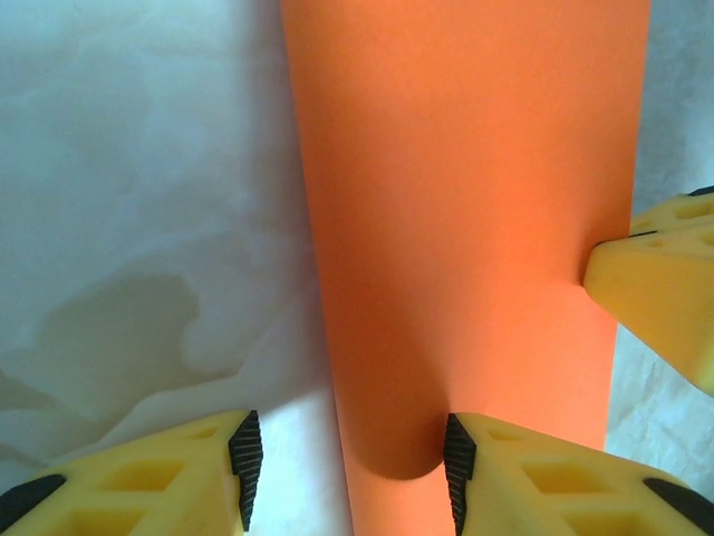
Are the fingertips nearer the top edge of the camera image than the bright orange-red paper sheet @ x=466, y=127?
no
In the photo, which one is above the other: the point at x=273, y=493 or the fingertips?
the fingertips
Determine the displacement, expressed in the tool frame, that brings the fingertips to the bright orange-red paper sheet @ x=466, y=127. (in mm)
right by 21 mm / up by 60 mm / forward by 15 mm
